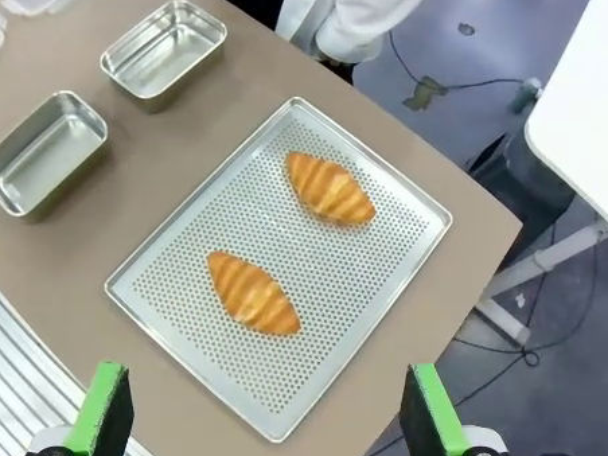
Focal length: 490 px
Prompt: depth of pixel <554, 166>
Use millimeters.
Response: 781 mm

Prompt: What's the distance to pixel <393, 413> from the camera position in millimeters?
Response: 608 mm

Prompt: Find the real distance, not the image one, between pixel <241, 139> and pixel <554, 166>. Use millimeters.
Response: 541 mm

Prompt: Which of pixel <322, 38> or pixel <241, 139> is the shorter distance from the camera?
Response: Pixel <241, 139>

